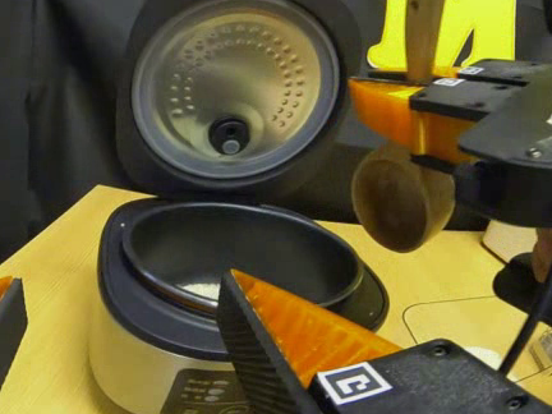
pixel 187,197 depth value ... 360 millimetres
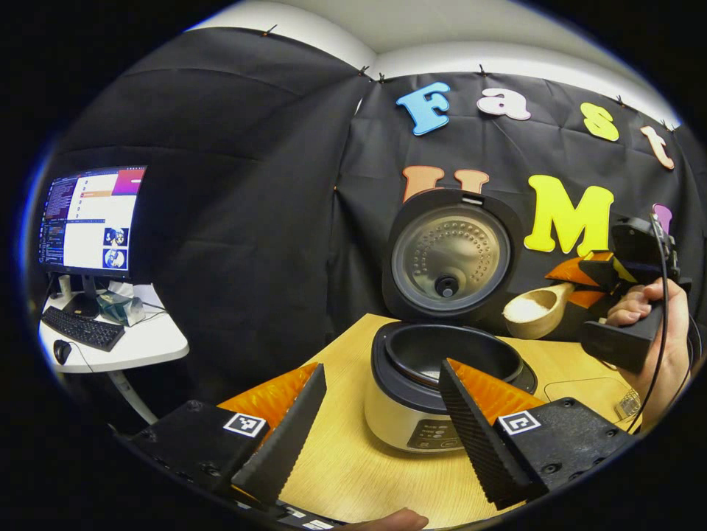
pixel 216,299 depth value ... 653 millimetres
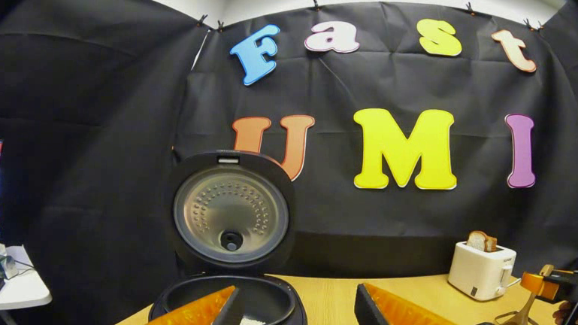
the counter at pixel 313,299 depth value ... 490 millimetres
